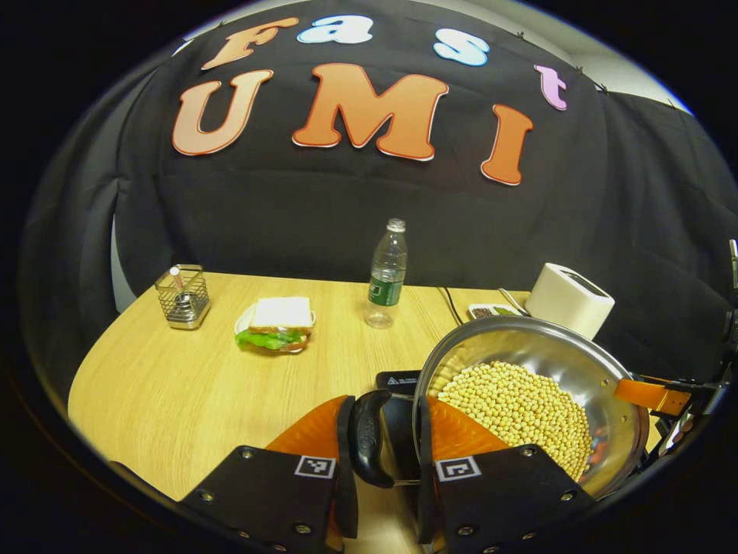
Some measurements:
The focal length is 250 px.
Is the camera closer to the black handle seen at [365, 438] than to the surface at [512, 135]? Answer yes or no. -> Yes.
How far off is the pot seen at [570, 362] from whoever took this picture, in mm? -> About 181 millimeters.
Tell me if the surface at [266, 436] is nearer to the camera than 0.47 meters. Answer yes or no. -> Yes.
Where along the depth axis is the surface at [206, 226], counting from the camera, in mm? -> About 600 millimeters.
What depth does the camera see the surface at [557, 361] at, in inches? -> About 7.5 inches.
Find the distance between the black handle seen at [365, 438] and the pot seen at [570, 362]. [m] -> About 0.237 meters.
